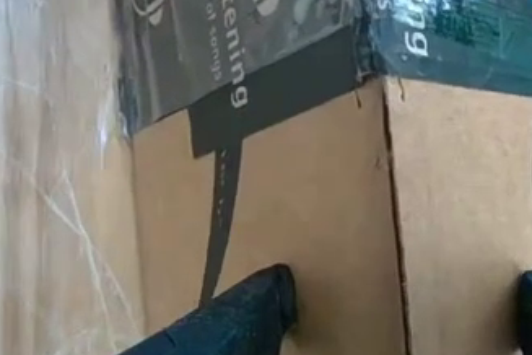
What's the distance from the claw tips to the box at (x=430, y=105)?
About 4.1 centimetres.
